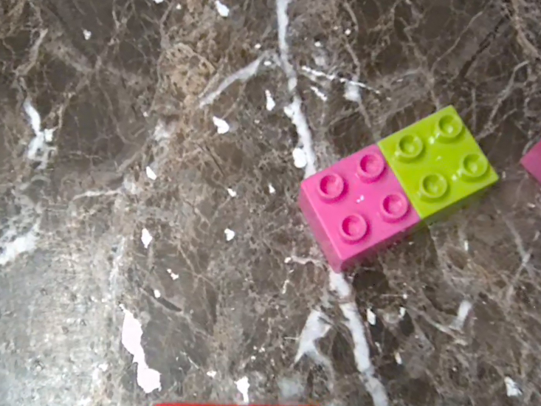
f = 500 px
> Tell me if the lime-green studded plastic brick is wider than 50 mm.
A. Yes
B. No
B.
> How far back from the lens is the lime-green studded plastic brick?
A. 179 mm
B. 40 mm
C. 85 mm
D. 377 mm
A.
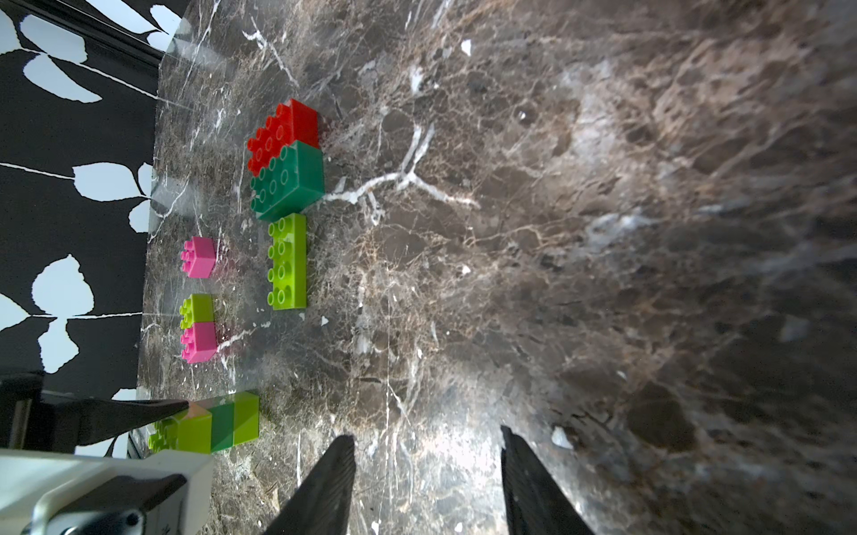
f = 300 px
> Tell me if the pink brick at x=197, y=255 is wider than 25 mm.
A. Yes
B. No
A.
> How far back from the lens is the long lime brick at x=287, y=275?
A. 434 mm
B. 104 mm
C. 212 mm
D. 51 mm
C.
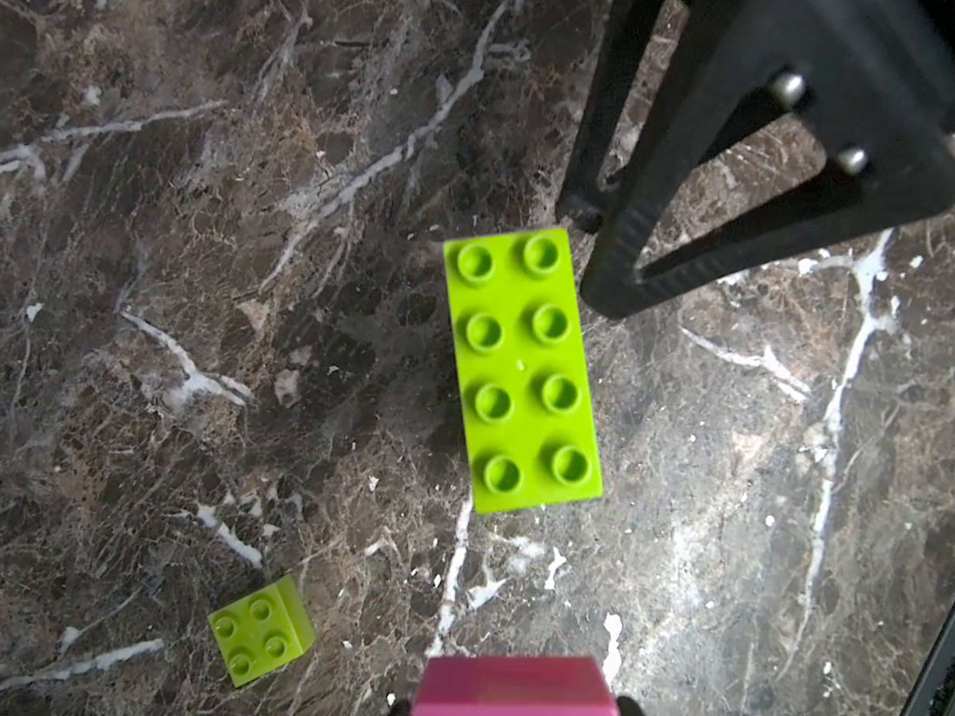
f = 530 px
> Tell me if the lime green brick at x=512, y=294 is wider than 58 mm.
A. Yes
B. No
B.
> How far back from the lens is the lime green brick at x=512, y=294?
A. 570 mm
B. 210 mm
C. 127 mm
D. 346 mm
C.
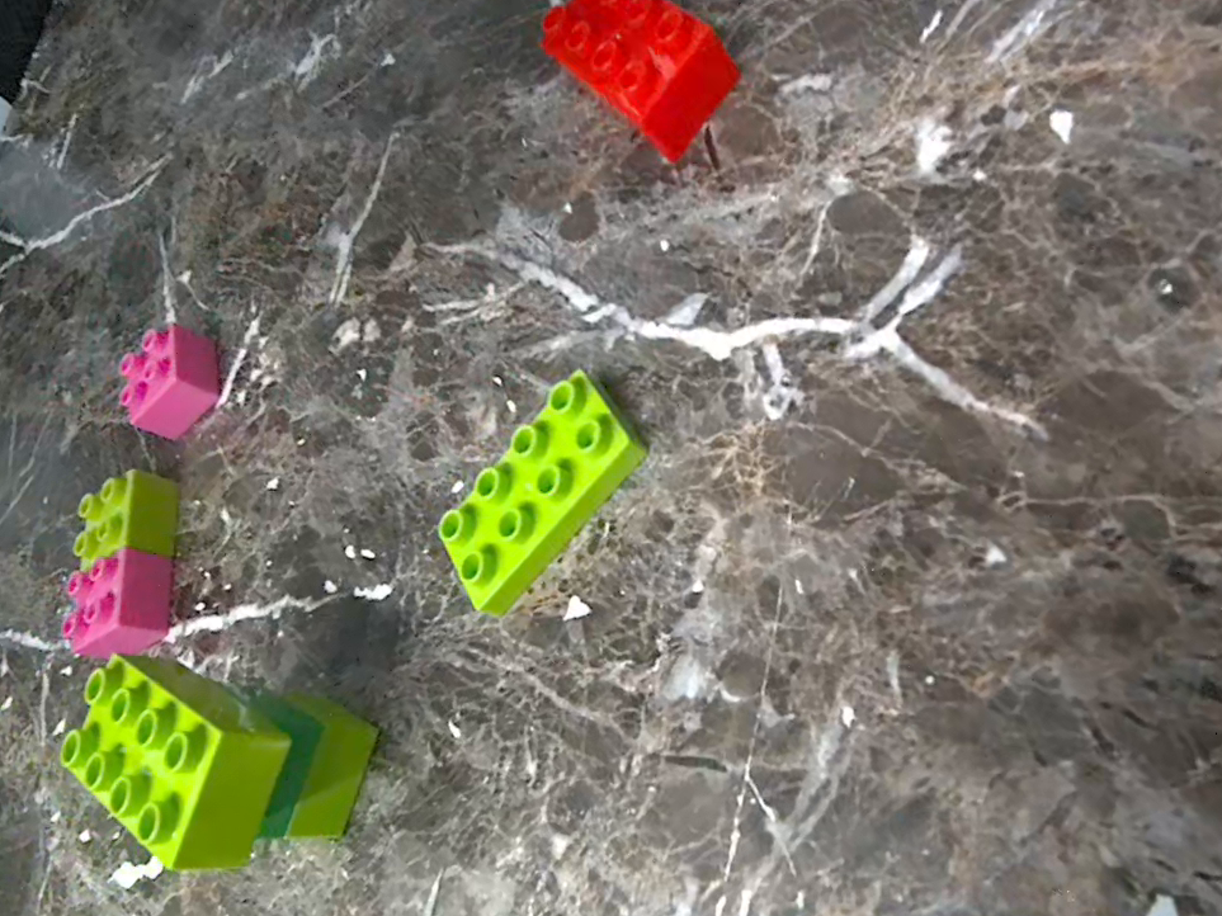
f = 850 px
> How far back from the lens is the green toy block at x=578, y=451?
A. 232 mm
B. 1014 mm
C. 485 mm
A.
